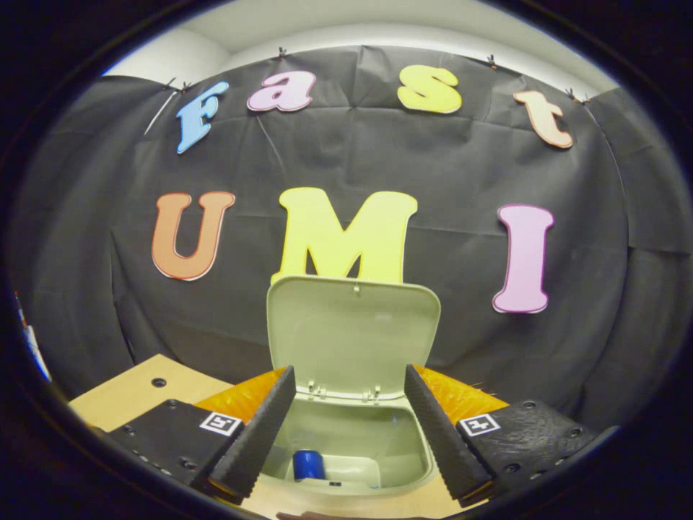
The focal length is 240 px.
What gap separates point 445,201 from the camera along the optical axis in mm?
501

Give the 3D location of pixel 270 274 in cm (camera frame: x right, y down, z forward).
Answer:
(-19.2, 4.1, 55.8)

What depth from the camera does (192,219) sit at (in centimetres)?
56.2

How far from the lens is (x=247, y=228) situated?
22.05 inches

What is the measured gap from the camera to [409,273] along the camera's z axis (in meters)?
0.518

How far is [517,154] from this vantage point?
42.7 centimetres

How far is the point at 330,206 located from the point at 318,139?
0.755 feet

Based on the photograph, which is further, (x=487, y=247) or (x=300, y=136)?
(x=300, y=136)

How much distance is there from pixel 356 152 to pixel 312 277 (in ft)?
1.502

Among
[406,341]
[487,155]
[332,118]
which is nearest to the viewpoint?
[406,341]

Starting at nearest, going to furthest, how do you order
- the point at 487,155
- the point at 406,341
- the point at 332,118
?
the point at 406,341, the point at 487,155, the point at 332,118

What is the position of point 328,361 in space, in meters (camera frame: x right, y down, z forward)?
(-0.022, 0.136, 0.249)

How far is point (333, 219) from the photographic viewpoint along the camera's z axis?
54.2cm

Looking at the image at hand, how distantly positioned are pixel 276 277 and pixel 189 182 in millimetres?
464

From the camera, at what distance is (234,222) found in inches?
22.09

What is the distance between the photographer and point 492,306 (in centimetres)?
45.8

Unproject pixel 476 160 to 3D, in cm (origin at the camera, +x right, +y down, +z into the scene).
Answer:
(33.1, -29.7, 47.6)

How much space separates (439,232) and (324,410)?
0.470 m

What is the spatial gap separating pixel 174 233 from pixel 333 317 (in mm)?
630

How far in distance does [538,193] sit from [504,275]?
0.270 metres

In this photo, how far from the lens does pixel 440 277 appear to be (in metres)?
0.500

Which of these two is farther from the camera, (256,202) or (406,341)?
(256,202)
